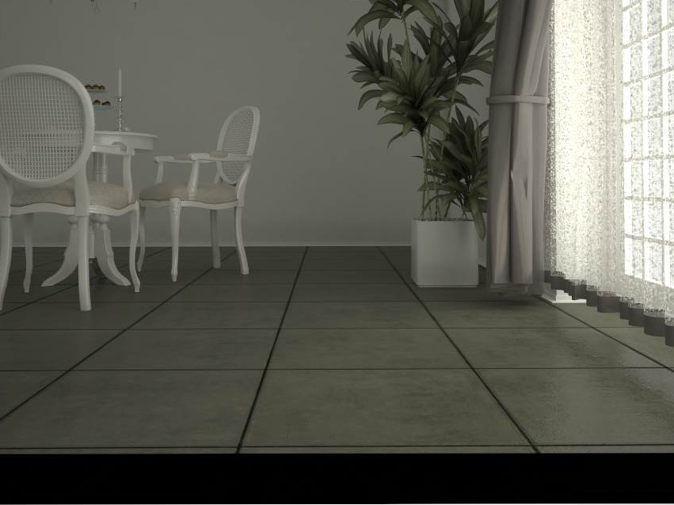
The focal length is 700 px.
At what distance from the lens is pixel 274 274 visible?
4.33m

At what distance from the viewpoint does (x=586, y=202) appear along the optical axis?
8.91ft

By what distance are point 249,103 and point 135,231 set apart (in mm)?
2878

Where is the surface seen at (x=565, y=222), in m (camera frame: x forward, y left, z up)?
(2.93, -0.95, 0.12)

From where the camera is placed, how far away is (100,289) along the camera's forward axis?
3.73 m

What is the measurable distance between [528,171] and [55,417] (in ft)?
7.11

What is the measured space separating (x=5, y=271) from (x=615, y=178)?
2553 mm

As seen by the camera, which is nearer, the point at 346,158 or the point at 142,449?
the point at 142,449

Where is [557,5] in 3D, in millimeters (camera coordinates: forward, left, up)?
(2916, -954, 1059)

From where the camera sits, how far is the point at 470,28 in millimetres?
3331

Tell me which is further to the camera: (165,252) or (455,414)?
(165,252)

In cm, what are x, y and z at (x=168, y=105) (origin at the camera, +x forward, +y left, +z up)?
(615, 151, 131)

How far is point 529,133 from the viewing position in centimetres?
306

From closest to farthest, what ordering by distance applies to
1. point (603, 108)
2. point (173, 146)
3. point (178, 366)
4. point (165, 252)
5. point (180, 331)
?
point (178, 366) < point (603, 108) < point (180, 331) < point (165, 252) < point (173, 146)

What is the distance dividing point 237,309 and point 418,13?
3991mm

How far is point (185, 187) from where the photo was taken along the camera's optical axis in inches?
158

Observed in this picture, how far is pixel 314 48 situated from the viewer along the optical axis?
6.11 m

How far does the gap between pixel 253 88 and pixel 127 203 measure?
3.00 meters

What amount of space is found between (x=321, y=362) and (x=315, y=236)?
4098mm

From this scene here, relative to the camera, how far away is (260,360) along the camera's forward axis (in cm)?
224

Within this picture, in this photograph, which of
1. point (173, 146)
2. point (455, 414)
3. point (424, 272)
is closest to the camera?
point (455, 414)

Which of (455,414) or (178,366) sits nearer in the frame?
(455,414)

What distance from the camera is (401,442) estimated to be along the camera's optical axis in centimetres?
155
